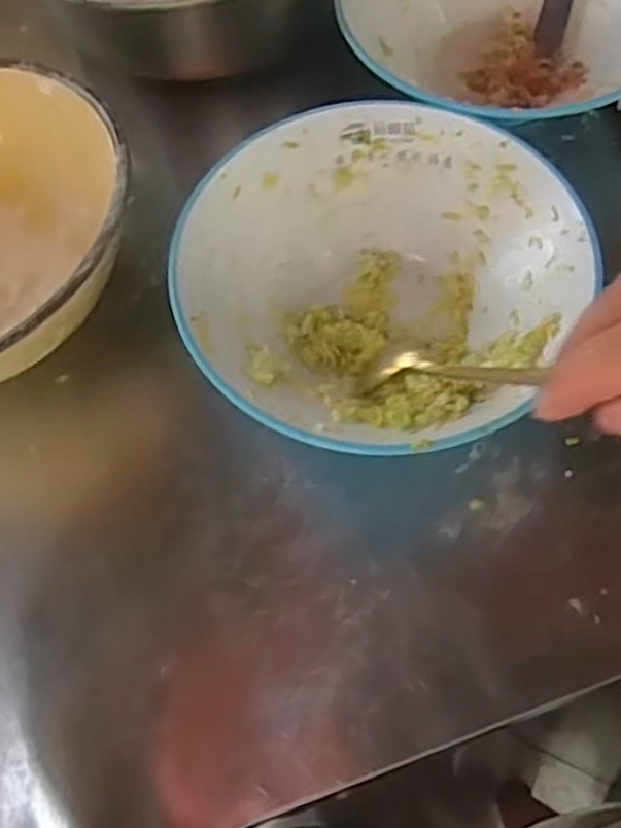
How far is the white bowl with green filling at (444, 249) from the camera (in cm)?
39.4
